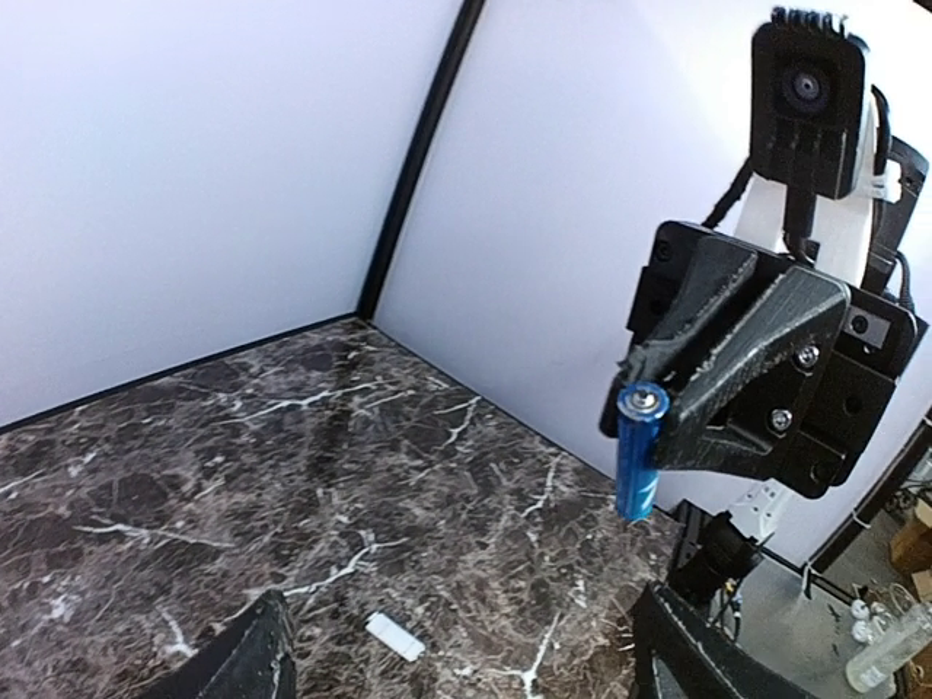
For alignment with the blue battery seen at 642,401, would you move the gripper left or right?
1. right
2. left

1.

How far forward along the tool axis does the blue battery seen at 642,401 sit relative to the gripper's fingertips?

2.1 centimetres

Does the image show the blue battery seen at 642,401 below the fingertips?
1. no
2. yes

1.

